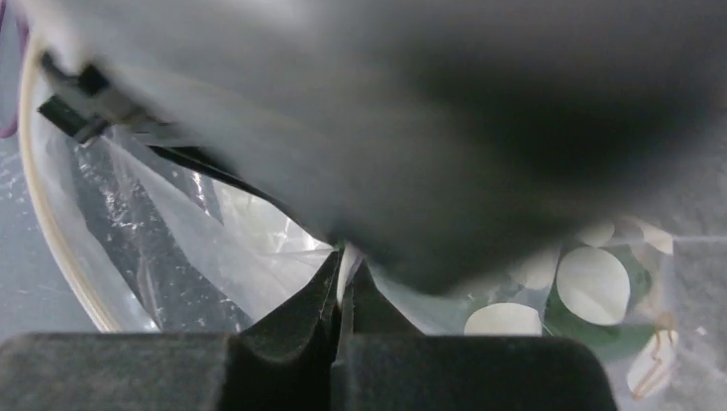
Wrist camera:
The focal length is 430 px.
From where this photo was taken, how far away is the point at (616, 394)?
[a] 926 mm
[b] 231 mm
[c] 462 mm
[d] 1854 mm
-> b
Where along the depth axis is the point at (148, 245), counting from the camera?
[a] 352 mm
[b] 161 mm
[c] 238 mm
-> a
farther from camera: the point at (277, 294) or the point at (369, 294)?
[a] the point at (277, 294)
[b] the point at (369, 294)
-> a
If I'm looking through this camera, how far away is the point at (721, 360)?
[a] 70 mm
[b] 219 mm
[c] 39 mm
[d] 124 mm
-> b
